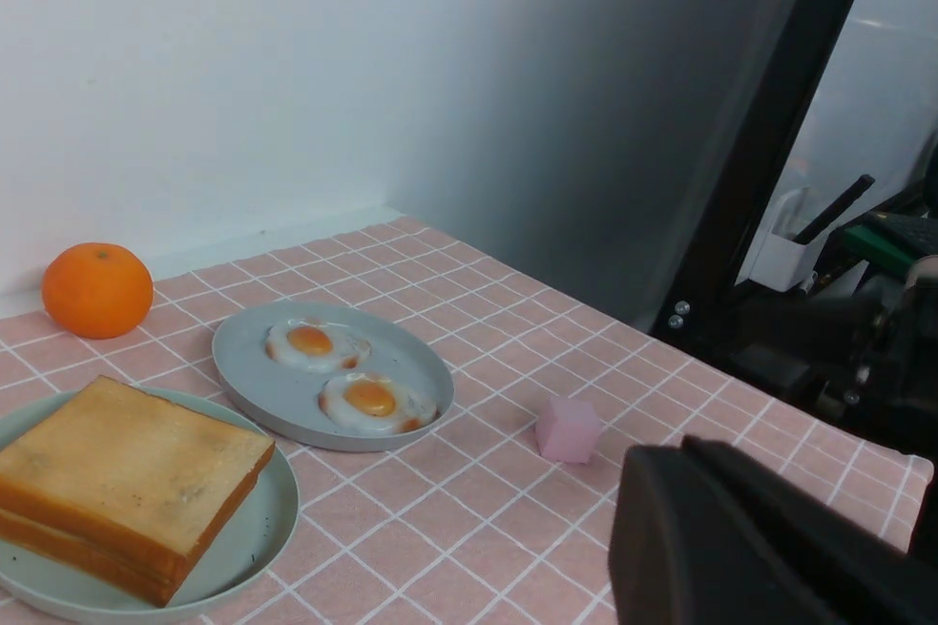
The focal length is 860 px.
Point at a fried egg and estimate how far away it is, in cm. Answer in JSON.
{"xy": [365, 402], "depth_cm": 61.9}
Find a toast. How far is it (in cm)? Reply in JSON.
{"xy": [129, 470], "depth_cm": 45.3}
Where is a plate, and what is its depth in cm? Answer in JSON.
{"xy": [44, 583], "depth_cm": 42.2}
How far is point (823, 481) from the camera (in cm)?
69.5
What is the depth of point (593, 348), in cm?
83.2
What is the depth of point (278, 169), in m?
0.817
